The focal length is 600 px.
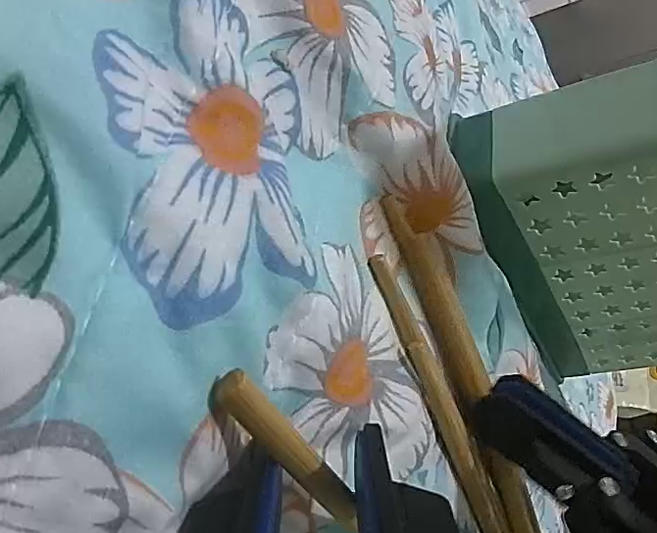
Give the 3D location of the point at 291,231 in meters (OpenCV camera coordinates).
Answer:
(-0.008, -0.007, 0.123)

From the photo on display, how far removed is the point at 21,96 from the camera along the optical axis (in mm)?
75

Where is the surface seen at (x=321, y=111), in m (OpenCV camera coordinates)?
(-0.002, -0.040, 0.151)

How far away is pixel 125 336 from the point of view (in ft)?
0.278

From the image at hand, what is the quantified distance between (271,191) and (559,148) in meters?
0.146

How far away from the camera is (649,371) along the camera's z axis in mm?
1431

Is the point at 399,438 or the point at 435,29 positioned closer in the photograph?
the point at 399,438

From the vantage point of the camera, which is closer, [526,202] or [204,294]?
[204,294]

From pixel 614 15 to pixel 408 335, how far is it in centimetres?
224.0

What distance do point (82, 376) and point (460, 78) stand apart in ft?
0.780

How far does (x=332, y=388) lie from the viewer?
12.9cm

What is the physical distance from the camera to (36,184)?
2.98 inches

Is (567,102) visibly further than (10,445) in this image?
Yes

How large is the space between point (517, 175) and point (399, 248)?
8.0 centimetres

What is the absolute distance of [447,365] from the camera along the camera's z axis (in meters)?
0.181

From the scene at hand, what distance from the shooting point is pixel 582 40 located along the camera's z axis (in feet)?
6.337

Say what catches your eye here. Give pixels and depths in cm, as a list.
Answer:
- separate chopstick (282,448): 10.2 cm

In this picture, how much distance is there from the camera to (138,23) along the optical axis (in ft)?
0.311
